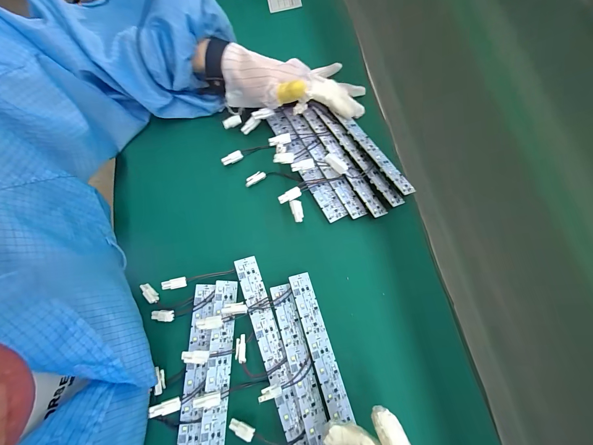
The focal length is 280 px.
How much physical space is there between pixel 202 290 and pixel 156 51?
264 mm

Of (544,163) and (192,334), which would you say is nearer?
(192,334)

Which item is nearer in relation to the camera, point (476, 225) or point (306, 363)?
point (306, 363)

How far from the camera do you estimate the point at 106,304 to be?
0.235m

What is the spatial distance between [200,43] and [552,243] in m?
0.572

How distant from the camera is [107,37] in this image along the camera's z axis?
0.992 ft

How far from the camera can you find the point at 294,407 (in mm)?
275

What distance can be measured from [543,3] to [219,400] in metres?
0.743

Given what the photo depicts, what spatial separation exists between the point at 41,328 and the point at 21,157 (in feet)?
0.444

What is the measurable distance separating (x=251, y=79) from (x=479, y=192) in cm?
41.2

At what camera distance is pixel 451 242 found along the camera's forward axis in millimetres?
500

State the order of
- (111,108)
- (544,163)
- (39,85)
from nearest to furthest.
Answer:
(39,85), (111,108), (544,163)

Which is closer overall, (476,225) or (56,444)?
(56,444)

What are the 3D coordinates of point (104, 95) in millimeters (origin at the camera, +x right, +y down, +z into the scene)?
(-226, -150, 329)

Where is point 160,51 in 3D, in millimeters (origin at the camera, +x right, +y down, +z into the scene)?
(-148, -185, 302)

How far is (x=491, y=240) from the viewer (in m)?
0.477

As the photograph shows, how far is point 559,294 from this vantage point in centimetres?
41.4

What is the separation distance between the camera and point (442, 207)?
49.9 centimetres

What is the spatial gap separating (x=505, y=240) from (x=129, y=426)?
560mm

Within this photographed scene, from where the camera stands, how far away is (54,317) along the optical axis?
0.570ft

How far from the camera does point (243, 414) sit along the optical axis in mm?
279

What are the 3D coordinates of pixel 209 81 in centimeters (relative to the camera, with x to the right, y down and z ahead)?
(-10.4, -16.8, 33.4)

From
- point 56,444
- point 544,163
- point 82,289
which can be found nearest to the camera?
point 56,444
